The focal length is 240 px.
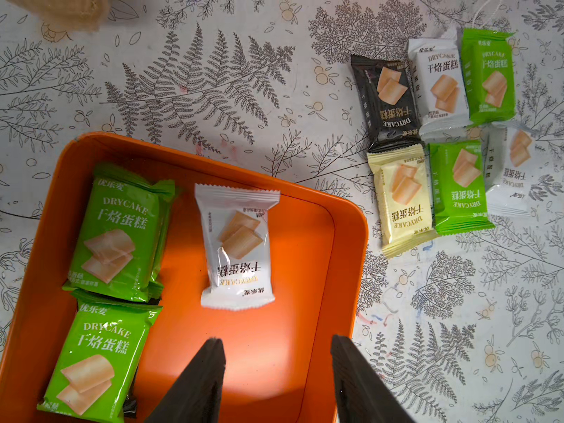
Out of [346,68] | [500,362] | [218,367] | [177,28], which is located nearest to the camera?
[218,367]

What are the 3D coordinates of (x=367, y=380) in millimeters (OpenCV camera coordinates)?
(25, 46, 70)

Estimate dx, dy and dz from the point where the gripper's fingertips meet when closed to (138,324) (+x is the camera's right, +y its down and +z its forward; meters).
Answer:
(-0.089, 0.018, 0.055)

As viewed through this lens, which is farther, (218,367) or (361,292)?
(361,292)

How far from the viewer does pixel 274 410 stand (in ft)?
0.638

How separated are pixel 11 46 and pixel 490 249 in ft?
1.442

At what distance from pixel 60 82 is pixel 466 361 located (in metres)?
0.418

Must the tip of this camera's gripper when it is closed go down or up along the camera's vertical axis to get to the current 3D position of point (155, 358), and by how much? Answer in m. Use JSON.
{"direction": "down", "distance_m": 0.054}

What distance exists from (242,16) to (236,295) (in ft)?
0.708

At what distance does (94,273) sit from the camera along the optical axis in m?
0.145

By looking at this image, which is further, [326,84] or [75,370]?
[326,84]

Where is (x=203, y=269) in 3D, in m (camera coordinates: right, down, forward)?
(-0.062, 0.044, 0.187)

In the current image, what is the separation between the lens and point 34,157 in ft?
0.551

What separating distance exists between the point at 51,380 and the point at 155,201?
116mm

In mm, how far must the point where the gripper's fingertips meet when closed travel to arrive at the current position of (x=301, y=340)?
120

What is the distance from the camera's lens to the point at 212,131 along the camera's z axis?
0.639 ft

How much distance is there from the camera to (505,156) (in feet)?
0.758

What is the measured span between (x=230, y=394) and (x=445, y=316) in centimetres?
20.6

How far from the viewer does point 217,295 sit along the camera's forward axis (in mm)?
171

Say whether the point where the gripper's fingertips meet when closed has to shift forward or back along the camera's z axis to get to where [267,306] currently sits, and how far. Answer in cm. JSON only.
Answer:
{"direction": "forward", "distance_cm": 10.2}

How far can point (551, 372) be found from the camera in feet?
0.839

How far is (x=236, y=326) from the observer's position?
0.626 ft

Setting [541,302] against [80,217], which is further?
[541,302]

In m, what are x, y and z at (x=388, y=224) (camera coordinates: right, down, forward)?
(0.091, 0.011, 0.209)

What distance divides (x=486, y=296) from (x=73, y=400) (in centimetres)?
34.7

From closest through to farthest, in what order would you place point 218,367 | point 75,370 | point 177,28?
point 218,367
point 75,370
point 177,28

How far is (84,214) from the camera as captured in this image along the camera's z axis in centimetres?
14.9
